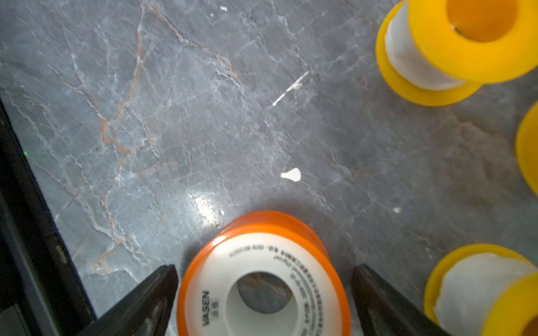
Operator: Where does the yellow-topped spool near (480, 33) sit, left or right, with respect to the gripper?
Robot: Right.
Operator: What's the approach distance from the fingertips to the yellow-topped spool near (480, 33)?
Robot: 4 cm.
Operator: Please report the distance between the fingertips and the orange sealing tape spool near (268, 243).
Robot: 3 cm.
Operator: How far up or down in the gripper frame must the TCP shift to be aligned with the yellow-topped spool near (480, 33)?
Robot: Up 10 cm.
